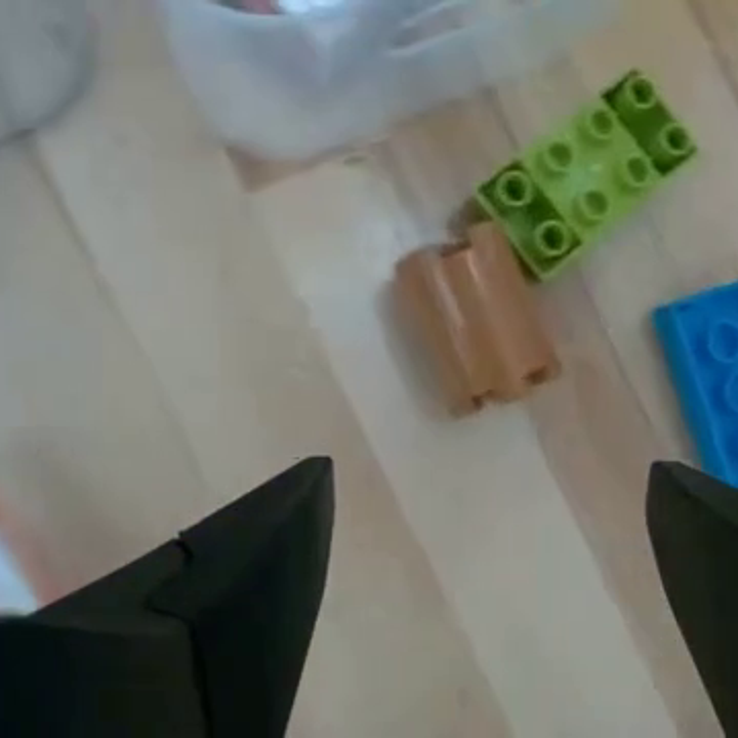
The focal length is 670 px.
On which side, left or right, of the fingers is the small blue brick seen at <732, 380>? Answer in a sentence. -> The lateral correction needed for the small blue brick seen at <732, 380> is to the right.
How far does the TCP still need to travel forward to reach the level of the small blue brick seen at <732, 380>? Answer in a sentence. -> The small blue brick seen at <732, 380> lies ahead of the gripper tips, along the gripper axis, by 9.0 cm.
